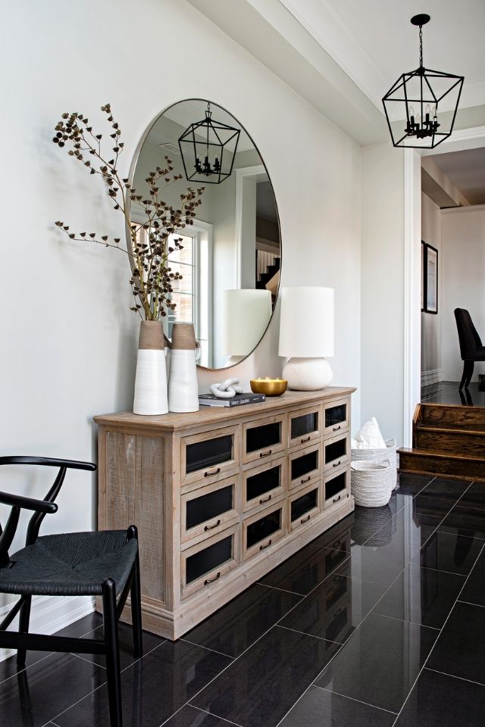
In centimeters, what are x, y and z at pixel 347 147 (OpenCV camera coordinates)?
(87, -180, 471)

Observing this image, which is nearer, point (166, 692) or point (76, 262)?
point (166, 692)

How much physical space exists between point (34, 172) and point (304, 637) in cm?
200

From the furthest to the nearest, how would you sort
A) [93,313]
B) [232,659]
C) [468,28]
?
[468,28]
[93,313]
[232,659]

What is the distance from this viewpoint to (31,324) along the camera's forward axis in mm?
2078

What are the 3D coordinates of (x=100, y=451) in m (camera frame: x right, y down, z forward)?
(-0.58, 0.36, 2.30)

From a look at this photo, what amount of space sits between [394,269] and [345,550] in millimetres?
2710

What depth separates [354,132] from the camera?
464 cm

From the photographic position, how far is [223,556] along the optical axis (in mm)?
2414

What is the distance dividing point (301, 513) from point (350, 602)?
700mm

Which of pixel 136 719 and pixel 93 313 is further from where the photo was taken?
pixel 93 313

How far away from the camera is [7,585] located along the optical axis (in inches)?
60.3

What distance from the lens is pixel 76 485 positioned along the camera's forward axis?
7.44 ft

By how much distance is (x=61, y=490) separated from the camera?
221 cm

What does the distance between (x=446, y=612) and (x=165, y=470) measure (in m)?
1.31

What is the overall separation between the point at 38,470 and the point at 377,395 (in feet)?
11.3

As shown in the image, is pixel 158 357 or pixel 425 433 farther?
pixel 425 433

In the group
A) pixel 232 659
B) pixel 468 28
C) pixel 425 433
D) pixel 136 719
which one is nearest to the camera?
pixel 136 719

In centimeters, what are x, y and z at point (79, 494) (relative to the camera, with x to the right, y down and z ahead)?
(-66, 53, 228)

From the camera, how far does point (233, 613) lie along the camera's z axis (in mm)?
2312

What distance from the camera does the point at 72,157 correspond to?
2.23 metres

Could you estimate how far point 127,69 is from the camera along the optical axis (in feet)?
8.14

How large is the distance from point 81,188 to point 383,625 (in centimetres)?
210
